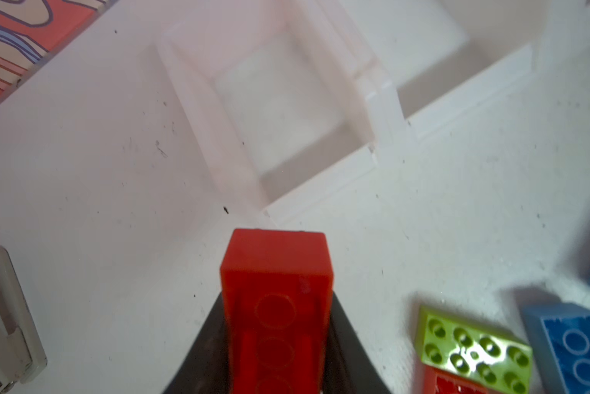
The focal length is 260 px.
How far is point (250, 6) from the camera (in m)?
0.225
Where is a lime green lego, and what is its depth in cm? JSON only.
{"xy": [459, 346], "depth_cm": 18.1}
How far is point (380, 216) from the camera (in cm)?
22.3
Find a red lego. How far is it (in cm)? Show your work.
Location: (277, 266)
Endpoints: (224, 312), (329, 312)
Apparent span = 329 − 224 = 105 px
Physical span ≈ 2.8 cm
Distance = focal length × physical span / apparent span = 260 × 2.8 / 105 = 6.9 cm
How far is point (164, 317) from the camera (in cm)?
26.0
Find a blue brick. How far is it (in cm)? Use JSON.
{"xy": [574, 357], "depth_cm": 16.5}
